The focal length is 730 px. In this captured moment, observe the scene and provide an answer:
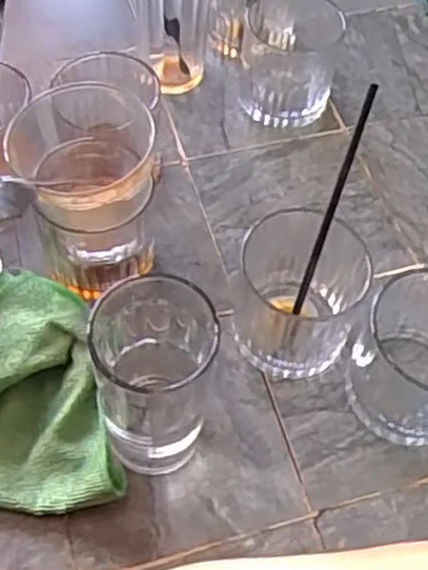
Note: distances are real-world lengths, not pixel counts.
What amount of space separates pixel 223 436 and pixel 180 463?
0.036 meters

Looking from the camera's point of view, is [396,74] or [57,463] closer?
[57,463]

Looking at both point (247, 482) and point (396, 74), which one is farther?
point (396, 74)

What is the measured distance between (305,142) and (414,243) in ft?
0.446

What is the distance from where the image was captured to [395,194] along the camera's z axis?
2.039 feet

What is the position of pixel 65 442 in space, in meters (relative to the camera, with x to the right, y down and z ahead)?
(-0.094, 0.098, 0.476)

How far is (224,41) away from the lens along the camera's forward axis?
0.705 metres

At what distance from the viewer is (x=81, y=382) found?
19.17 inches

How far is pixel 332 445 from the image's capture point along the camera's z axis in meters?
0.505

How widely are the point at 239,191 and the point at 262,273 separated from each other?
3.45 inches

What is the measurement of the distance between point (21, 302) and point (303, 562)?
29.9 cm

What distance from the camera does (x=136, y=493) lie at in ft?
1.565

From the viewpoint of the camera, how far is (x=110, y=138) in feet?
1.687

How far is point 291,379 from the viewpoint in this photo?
1.720 feet

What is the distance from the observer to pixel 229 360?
0.533 metres

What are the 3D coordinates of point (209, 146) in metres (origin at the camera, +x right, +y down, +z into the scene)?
(-0.004, -0.123, 0.636)

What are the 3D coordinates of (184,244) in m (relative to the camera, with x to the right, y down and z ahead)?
(-0.023, -0.033, 0.578)

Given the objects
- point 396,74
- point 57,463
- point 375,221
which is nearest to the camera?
point 57,463

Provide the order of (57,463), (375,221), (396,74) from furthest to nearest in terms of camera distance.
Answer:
(396,74)
(375,221)
(57,463)

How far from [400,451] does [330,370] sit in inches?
2.72

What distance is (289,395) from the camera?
521 millimetres

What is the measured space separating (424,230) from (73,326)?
0.295 metres
